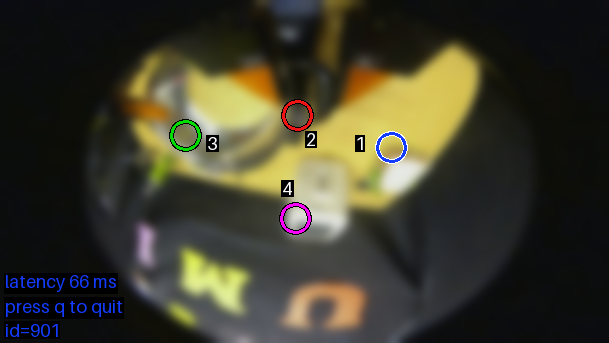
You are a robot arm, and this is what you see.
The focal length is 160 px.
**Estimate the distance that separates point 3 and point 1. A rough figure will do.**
40 cm

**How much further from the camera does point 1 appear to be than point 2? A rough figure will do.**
5 cm

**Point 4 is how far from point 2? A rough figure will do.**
20 cm

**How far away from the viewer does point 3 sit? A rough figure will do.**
22 cm

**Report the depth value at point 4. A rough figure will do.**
26 cm

